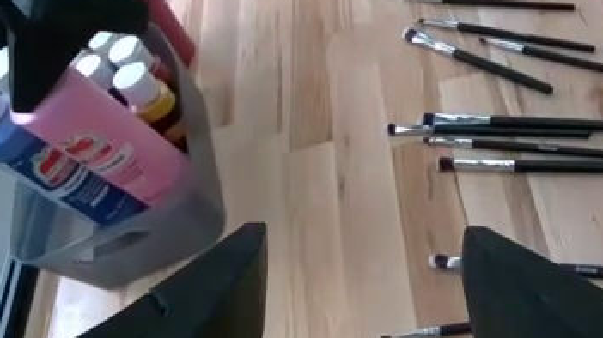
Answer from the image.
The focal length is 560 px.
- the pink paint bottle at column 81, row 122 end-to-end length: 10 cm
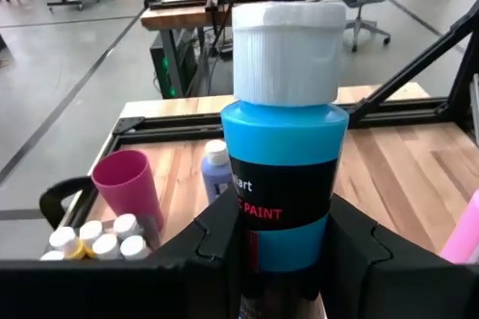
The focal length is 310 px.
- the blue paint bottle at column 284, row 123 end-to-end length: 7 cm
